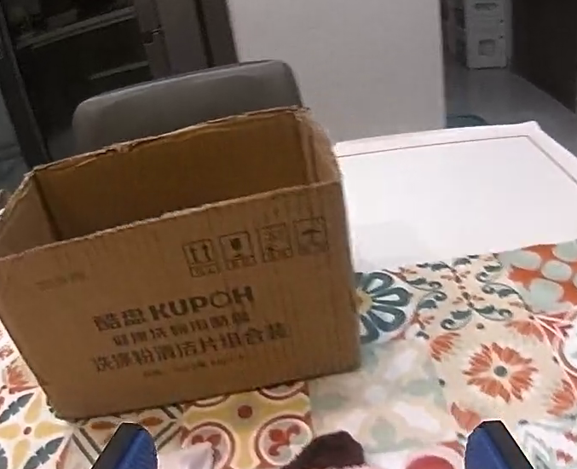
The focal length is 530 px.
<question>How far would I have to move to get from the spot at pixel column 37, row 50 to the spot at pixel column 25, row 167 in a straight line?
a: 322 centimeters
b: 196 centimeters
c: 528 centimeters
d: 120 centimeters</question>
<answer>b</answer>
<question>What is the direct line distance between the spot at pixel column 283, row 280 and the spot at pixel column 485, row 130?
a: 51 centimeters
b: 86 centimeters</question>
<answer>a</answer>
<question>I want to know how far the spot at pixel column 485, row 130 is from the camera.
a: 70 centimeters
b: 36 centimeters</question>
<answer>a</answer>
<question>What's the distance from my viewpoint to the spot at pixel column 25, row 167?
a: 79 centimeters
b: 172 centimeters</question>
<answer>b</answer>
